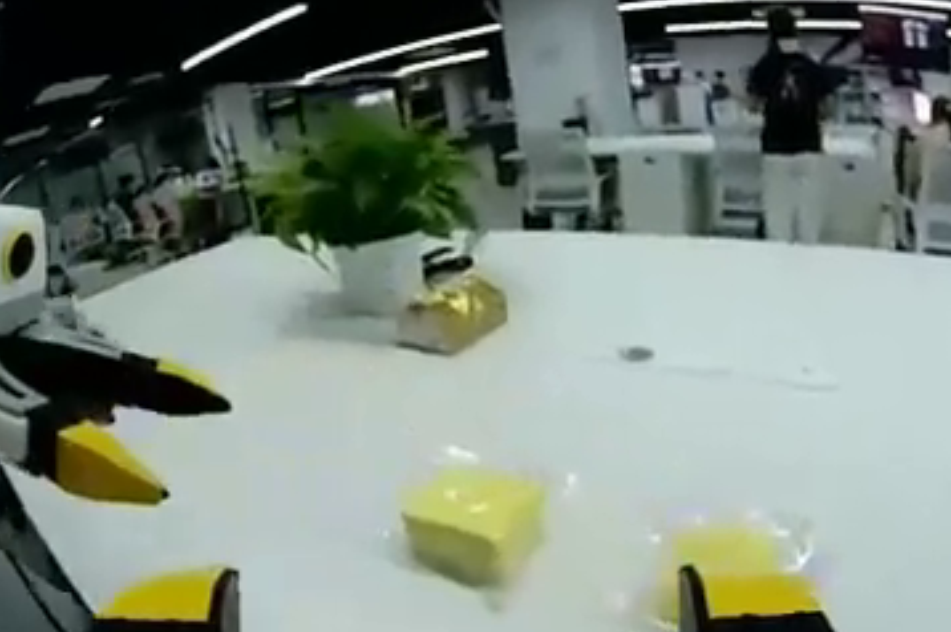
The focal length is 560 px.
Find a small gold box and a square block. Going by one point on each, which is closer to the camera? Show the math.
Small gold box: at (455, 317), depth ≈ 74.6 cm
Square block: at (476, 524), depth ≈ 37.5 cm
Comparison: 37.5 < 74.6
Closer: square block
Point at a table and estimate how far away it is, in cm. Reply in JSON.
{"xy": [877, 418], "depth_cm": 44.2}
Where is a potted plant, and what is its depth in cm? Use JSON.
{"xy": [370, 189], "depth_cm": 82.9}
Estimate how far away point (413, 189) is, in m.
0.855
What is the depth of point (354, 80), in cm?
533.4
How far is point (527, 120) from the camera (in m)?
5.344
